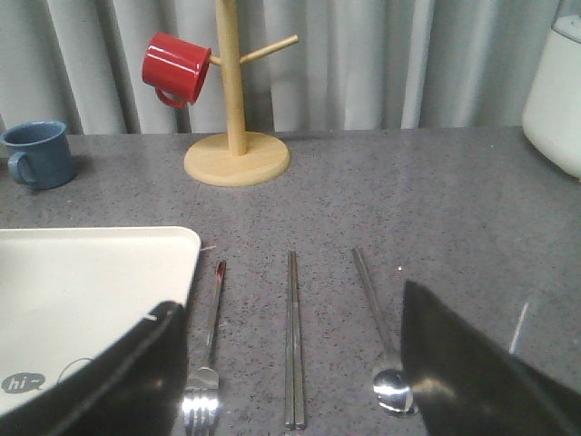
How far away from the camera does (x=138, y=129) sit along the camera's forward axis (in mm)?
739

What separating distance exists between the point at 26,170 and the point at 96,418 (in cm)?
57.7

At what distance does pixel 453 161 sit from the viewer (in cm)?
62.4

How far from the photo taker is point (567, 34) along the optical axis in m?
0.538

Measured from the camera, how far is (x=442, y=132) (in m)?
0.704

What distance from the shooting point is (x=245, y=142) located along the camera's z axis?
0.625 meters

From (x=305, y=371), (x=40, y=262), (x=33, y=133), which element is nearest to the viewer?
(x=305, y=371)

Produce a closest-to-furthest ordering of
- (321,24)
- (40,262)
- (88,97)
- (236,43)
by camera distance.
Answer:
(40,262) → (236,43) → (321,24) → (88,97)

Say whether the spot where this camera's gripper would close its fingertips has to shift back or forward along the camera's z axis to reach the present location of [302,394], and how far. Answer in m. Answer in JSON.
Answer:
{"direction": "forward", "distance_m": 0.212}

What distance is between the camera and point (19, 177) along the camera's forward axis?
1.805 ft

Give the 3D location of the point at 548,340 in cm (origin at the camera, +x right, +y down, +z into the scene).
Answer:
(21.3, 10.8, 36.8)

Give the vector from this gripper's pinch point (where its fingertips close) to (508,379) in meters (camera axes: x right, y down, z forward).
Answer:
(0.034, -0.004, -0.042)

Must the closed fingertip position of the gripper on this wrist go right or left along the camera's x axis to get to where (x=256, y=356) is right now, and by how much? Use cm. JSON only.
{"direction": "left", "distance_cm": 2.8}

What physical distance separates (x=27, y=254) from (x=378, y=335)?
360 millimetres

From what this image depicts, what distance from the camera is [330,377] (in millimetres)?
342

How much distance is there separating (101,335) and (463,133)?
0.581m

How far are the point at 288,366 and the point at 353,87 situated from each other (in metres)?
0.460

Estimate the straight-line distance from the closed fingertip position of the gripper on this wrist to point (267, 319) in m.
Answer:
0.282

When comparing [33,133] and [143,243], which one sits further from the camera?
[33,133]

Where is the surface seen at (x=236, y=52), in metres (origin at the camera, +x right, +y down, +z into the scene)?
(-0.063, -0.190, 0.549)

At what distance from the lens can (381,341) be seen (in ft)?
1.211

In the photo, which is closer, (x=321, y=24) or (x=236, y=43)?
(x=236, y=43)

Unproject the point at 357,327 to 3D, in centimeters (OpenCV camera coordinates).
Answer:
(5.9, 10.2, 38.1)

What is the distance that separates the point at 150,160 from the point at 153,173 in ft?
0.128

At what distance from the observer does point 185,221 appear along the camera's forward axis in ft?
1.684

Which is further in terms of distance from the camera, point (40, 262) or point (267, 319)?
point (40, 262)

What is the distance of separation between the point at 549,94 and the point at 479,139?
0.405ft
